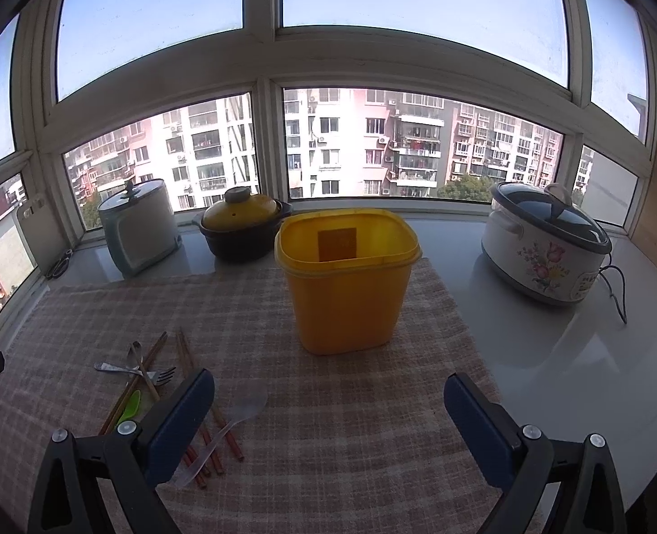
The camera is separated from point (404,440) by 23.0 cm.
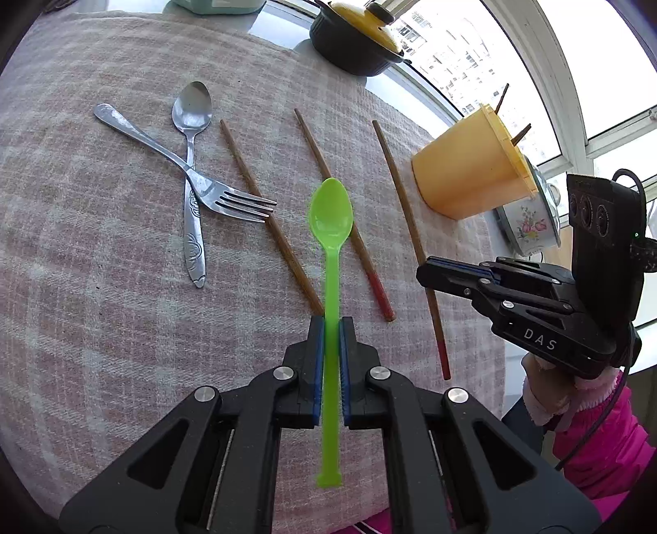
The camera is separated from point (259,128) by 19.2 cm.
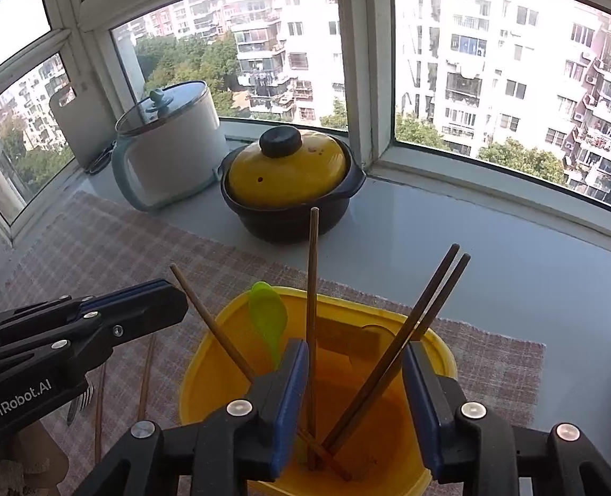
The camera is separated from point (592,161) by 31.2 cm.
